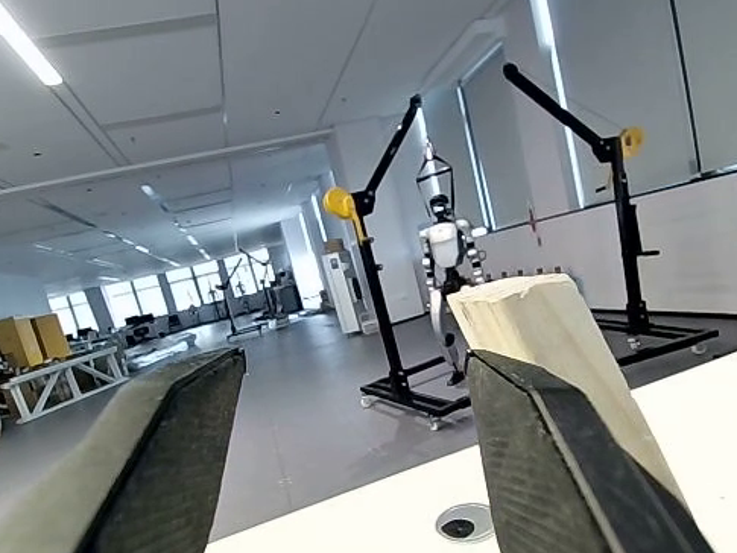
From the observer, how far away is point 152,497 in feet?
0.198

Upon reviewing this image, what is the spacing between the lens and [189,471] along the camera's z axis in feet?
0.235

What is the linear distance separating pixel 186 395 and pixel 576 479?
58 millimetres

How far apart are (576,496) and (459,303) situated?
0.238ft

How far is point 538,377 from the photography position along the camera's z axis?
7.3 centimetres

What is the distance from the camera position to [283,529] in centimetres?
45.6

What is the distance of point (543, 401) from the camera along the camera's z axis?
0.218 ft

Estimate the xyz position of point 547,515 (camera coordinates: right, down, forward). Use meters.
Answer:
(0.024, 0.032, 0.060)

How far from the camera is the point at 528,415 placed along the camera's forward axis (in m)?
0.067

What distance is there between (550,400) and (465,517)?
1.310 ft

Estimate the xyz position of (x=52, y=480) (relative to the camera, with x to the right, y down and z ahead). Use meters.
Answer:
(-0.040, 0.026, 0.056)

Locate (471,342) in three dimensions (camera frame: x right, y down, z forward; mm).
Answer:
(28, 18, 125)

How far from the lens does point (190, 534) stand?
0.232 ft

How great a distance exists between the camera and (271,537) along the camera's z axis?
1.469ft

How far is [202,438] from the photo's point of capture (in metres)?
0.078
